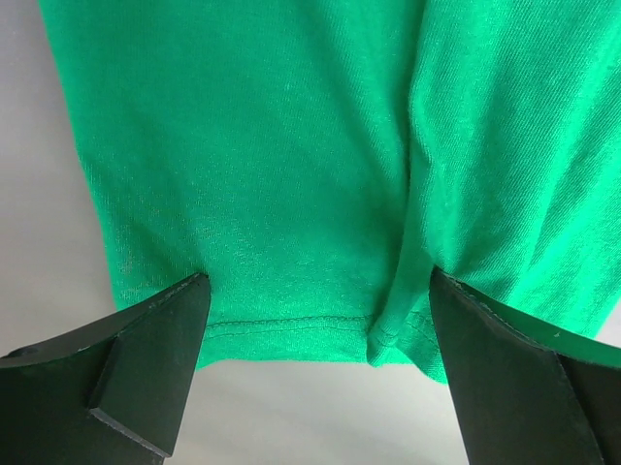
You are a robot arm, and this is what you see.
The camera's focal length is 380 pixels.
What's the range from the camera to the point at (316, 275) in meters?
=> Approximately 0.152 m.
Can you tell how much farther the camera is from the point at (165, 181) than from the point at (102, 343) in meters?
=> Approximately 0.049 m.
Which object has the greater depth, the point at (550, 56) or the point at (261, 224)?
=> The point at (261, 224).
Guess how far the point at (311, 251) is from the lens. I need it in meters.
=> Approximately 0.146 m.
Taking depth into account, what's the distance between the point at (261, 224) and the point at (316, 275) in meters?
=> Approximately 0.031 m.
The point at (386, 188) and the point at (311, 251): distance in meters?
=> Approximately 0.037 m.
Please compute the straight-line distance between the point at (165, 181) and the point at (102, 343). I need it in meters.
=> Approximately 0.064 m.
